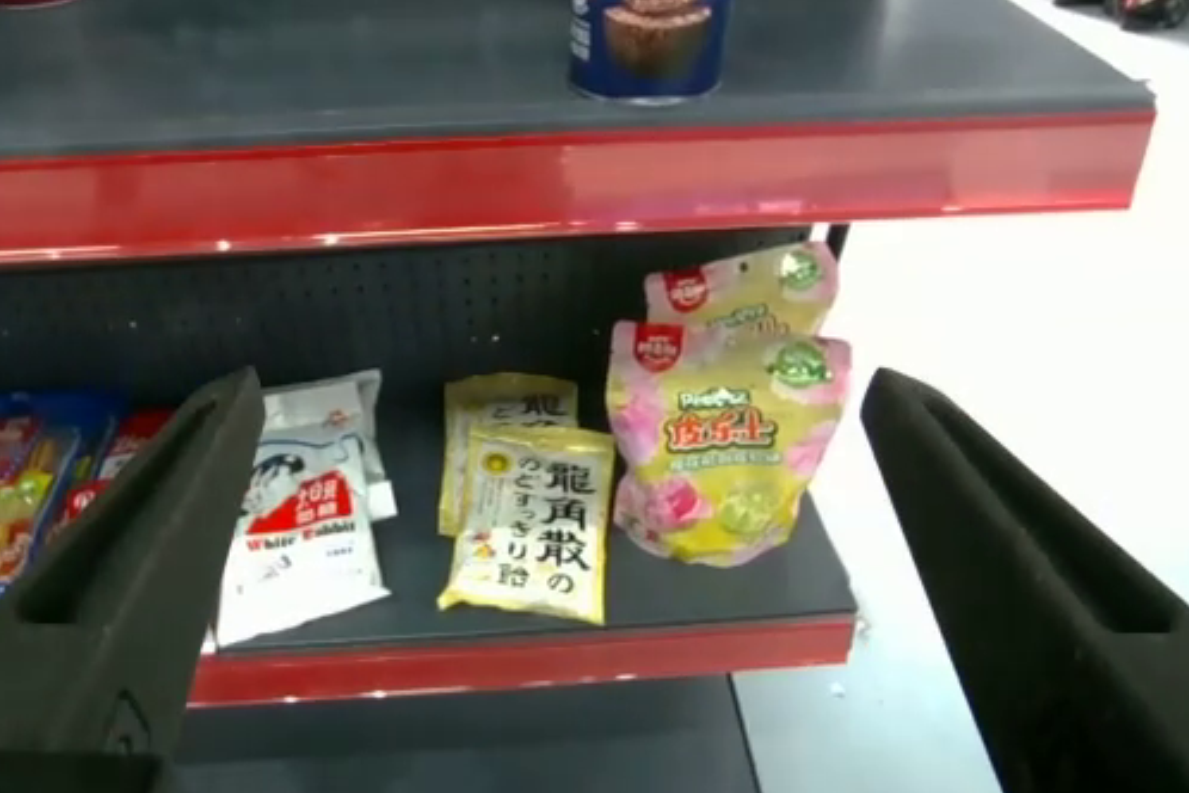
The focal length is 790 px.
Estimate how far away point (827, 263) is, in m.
0.656
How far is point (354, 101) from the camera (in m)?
0.349
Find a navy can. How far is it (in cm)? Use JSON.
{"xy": [645, 41], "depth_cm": 31.4}
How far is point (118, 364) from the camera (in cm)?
77.3
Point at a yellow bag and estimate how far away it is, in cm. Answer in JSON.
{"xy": [538, 531], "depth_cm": 66.6}
